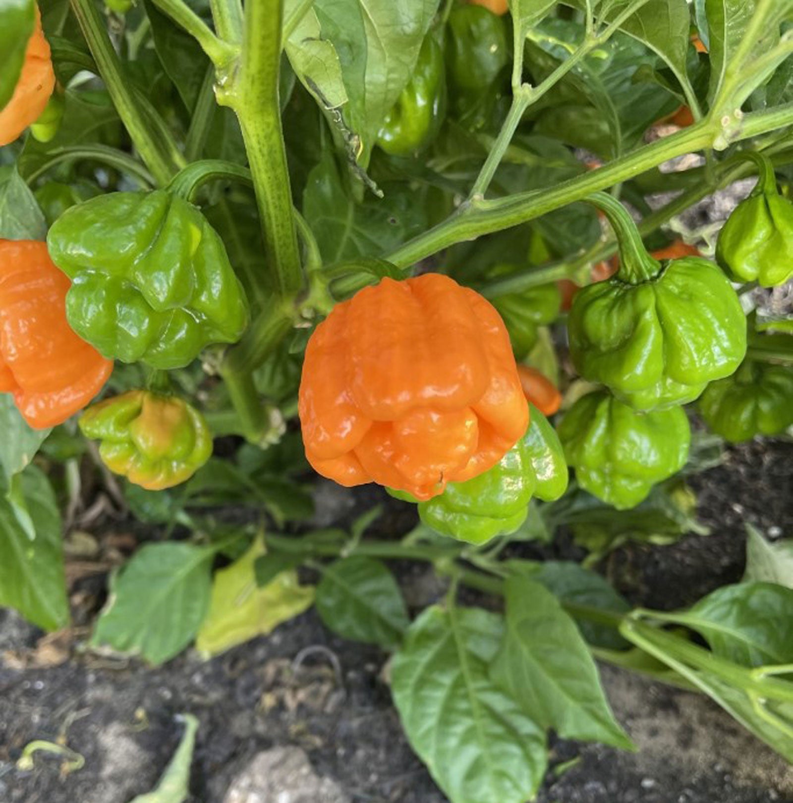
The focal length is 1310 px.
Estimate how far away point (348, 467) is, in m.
0.30
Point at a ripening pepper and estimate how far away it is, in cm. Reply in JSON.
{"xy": [411, 387], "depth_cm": 27.9}
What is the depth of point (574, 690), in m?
0.41
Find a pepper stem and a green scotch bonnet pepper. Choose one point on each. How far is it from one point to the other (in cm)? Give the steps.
Pepper stem: pixel (627, 241), depth ≈ 31.0 cm
Green scotch bonnet pepper: pixel (655, 323), depth ≈ 30.8 cm
Gap in the image plane ≈ 2.1 cm
Depth gap = 31.0 - 30.8 = 0.2 cm
Straight-line distance = √(gap in the image plane² + depth gap²) = √(2.1² + 0.2²) = 2.1 cm
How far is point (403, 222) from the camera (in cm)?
35.9
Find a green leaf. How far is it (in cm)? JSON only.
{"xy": [552, 668], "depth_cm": 42.0}
